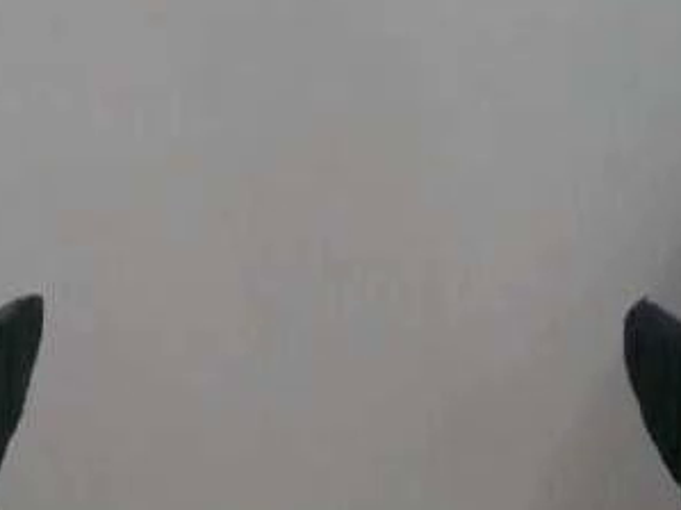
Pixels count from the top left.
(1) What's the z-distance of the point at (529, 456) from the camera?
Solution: 43.2 cm.
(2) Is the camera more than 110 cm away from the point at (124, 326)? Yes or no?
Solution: no
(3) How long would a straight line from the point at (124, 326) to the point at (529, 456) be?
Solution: Around 24.6 cm.
